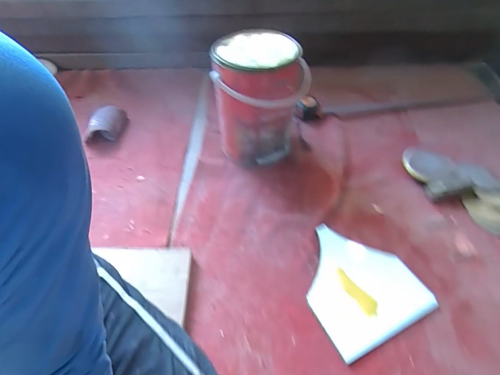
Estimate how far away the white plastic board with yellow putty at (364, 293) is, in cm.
52.2
